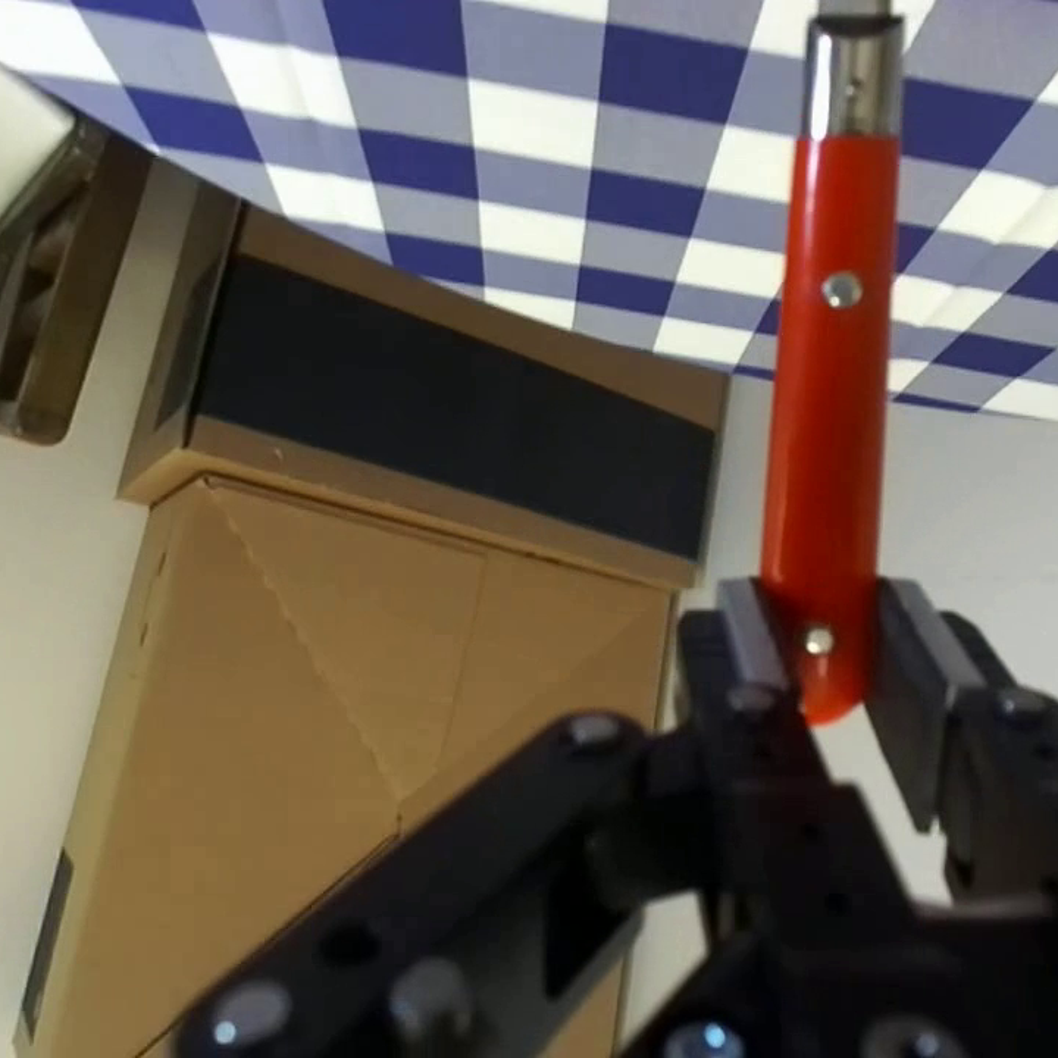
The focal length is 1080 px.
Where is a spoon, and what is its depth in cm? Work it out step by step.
Position in the image: (830, 384)
Edge pixels: (774, 358), (888, 365)
Size in pixels = √((888 − 774)² + (365 − 358)²) = 114 px
Actual size ≈ 1.6 cm
Depth = focal length × actual size / size in pixels = 1080 × 1.6 / 114 = 15.2 cm
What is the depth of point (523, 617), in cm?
109.4
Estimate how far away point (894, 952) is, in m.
0.08
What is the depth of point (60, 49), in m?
0.38
